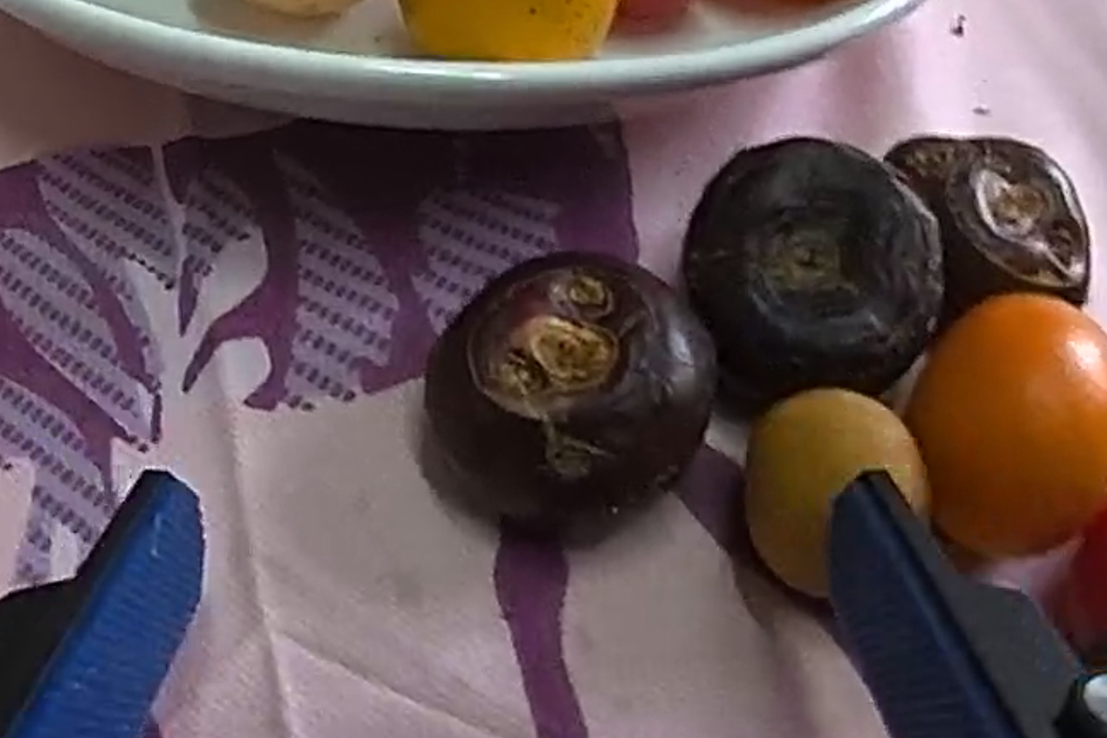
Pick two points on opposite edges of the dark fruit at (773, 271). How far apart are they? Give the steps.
Real span ≈ 3.9 cm
Endpoints: (683, 280), (942, 256)
Span in the image = √((942 − 683)² + (280 − 256)²) = 260 px
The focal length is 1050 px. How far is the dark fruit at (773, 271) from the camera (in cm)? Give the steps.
Depth = focal length × real span / span in the image = 1050 × 3.9 / 260 = 15.8 cm
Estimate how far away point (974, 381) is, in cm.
13.3
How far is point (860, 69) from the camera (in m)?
0.211
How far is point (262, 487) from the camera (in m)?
0.141
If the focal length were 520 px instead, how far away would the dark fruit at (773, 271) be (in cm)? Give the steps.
Depth = focal length × real span / span in the image = 520 × 3.9 / 260 = 7.8 cm
